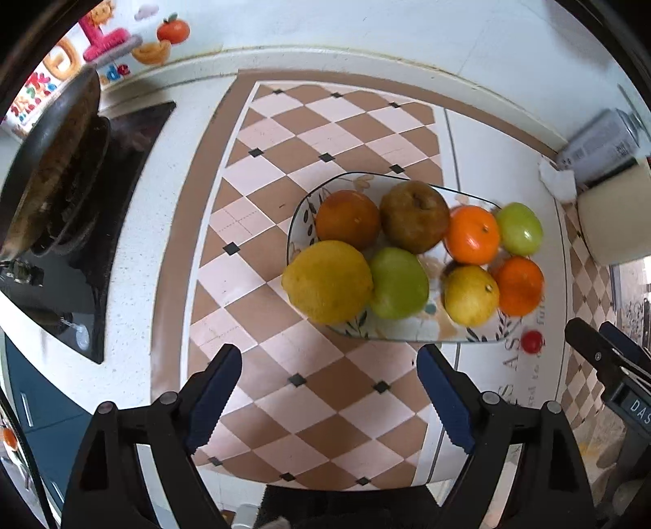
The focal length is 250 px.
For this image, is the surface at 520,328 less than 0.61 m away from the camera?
yes

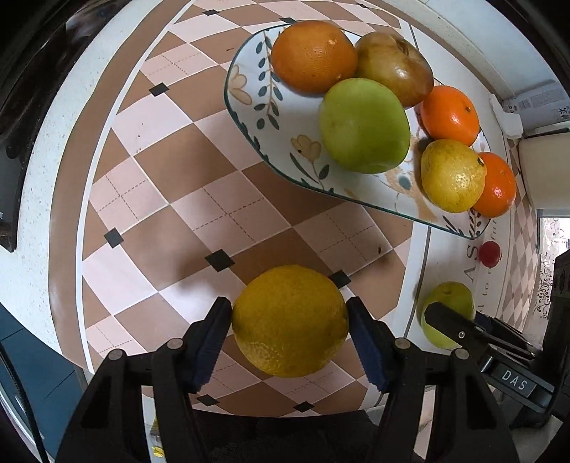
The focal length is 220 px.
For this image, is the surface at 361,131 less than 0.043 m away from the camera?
no

